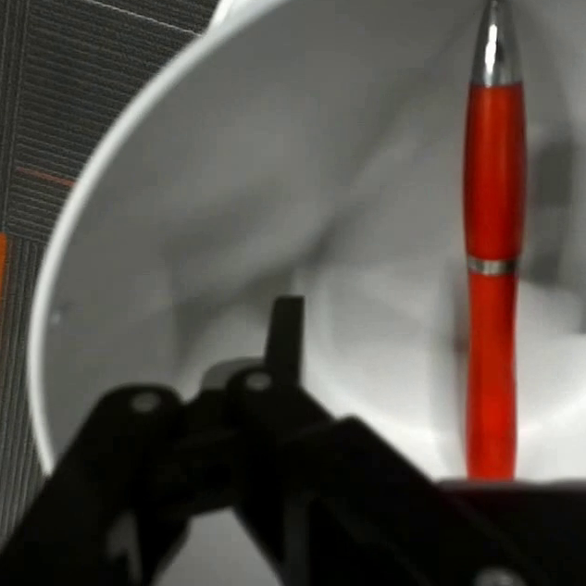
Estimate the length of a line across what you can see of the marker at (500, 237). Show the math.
True size: about 1.2 cm
Opposite edges: (465, 237), (521, 237)
Size in pixels = 521 - 465 = 56 px
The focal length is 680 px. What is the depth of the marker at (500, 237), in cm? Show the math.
Depth = focal length * true size / size in pixels = 680 * 1.2 / 56 = 14.6 cm
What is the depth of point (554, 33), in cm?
13.3
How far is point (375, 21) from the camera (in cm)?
11.5
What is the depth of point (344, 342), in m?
0.18
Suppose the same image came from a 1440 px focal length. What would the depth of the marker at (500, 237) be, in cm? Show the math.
Depth = focal length * true size / size in pixels = 1440 * 1.2 / 56 = 30.9 cm
